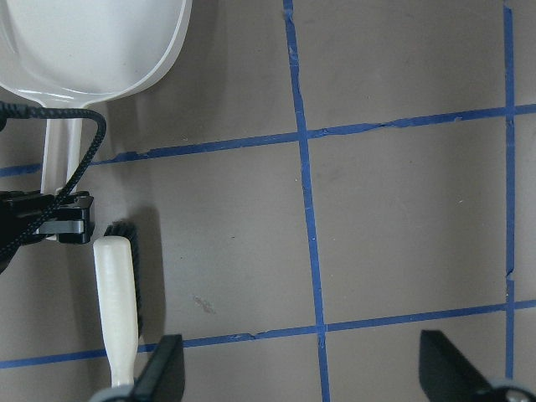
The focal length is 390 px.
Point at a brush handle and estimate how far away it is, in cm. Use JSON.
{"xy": [114, 271], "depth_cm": 40.9}
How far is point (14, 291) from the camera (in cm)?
47.4
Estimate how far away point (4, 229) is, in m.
0.258
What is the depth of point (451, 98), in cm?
43.7
